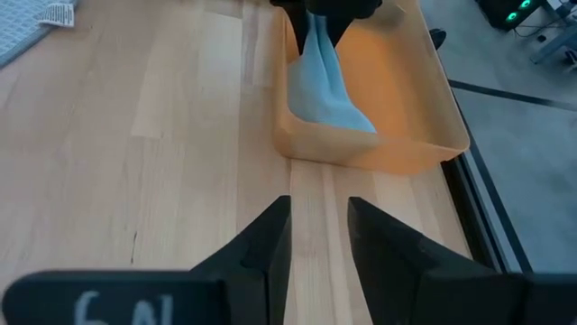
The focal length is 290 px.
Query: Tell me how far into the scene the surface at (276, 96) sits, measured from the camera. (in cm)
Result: about 31 cm
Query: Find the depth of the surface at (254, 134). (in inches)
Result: about 12 in
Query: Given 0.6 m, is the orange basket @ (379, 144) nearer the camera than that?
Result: yes
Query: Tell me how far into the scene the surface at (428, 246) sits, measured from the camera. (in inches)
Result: about 3 in
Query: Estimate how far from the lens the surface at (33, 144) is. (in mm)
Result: about 231 mm
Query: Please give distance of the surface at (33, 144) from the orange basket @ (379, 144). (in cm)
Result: about 29 cm
